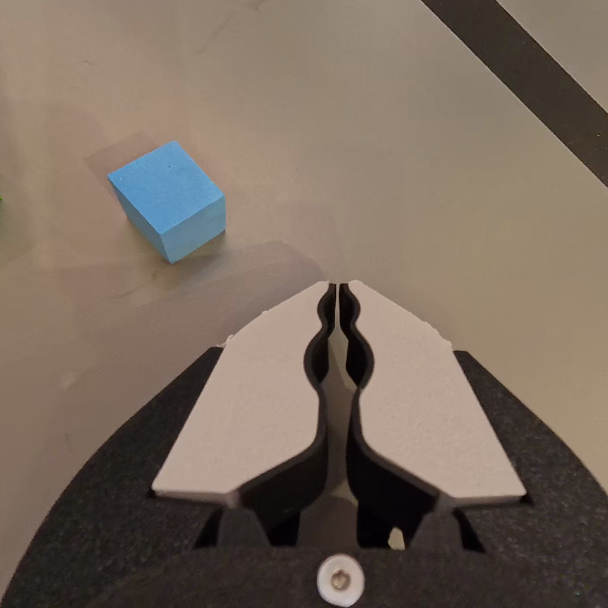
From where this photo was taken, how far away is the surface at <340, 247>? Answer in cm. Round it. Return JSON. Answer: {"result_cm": 16}
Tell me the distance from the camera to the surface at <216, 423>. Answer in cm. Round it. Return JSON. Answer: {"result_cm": 8}
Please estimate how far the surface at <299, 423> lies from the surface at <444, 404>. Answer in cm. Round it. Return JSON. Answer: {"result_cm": 3}
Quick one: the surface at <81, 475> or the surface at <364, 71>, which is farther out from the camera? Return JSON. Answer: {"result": "surface at <364, 71>"}
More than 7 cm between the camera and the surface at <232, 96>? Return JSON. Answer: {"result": true}
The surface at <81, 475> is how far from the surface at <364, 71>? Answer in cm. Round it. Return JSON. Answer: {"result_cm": 20}
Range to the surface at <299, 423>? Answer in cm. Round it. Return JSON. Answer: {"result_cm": 7}
